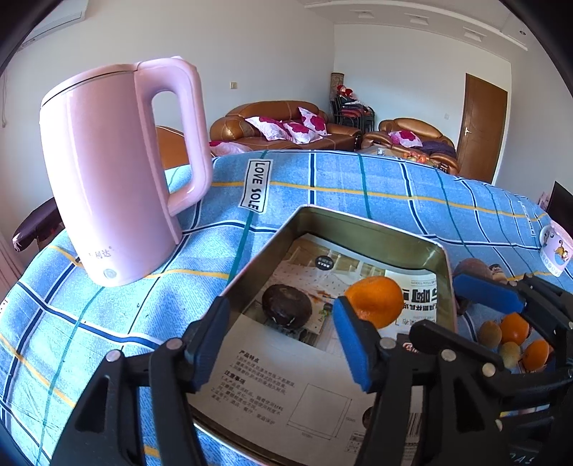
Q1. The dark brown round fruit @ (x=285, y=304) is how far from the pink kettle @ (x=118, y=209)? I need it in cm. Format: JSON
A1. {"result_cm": 16.8}

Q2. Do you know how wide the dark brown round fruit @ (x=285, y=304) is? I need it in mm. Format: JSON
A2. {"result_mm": 37}

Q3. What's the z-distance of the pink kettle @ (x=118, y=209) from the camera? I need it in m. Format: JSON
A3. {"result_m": 0.158}

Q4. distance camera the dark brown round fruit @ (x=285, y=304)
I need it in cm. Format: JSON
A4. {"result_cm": 14.5}

